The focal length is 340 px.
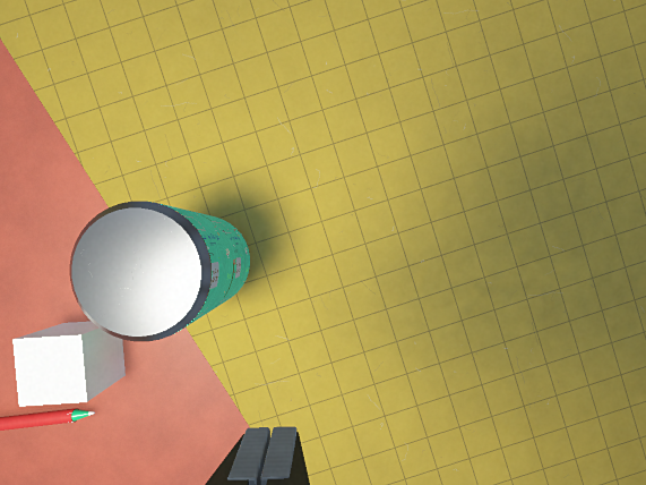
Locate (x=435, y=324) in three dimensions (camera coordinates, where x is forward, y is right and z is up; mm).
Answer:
(286, 95, -70)

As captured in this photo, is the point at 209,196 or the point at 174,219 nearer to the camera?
the point at 174,219

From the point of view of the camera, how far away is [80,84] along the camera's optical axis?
0.926ft

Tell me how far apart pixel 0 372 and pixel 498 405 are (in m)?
0.421

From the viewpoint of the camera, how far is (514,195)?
287 millimetres

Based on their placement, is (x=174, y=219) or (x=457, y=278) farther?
(x=457, y=278)

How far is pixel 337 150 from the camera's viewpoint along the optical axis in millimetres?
285

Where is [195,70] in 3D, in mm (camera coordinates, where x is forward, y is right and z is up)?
(283, -105, 140)

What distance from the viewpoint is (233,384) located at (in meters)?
0.284

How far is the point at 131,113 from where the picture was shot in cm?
28.3

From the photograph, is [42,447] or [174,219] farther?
[42,447]

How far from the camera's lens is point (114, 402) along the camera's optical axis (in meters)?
0.282

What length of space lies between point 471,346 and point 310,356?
0.136 meters

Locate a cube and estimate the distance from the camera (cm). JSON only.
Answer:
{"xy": [67, 364], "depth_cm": 23.5}

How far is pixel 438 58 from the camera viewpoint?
28.6 centimetres

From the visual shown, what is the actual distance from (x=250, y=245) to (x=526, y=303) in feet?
0.779

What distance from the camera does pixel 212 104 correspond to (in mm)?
284

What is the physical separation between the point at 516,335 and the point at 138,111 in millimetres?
366

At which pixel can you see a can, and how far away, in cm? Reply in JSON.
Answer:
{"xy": [155, 269], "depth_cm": 17.4}

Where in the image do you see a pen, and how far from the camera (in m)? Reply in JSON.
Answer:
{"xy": [24, 420], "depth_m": 0.272}
